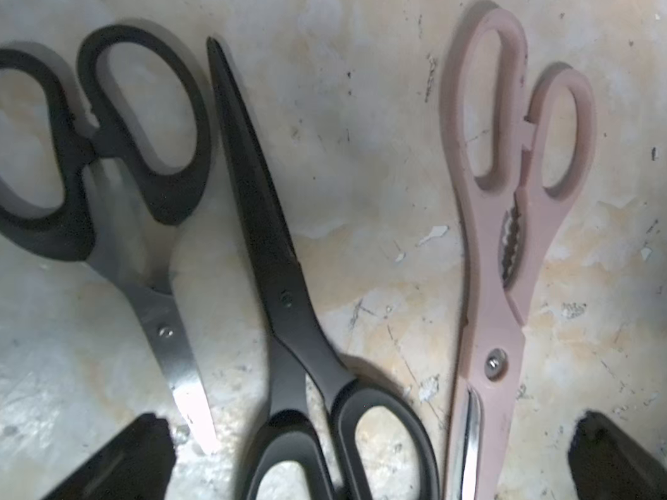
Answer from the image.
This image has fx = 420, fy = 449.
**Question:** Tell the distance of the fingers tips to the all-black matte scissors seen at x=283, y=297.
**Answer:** About 51 mm.

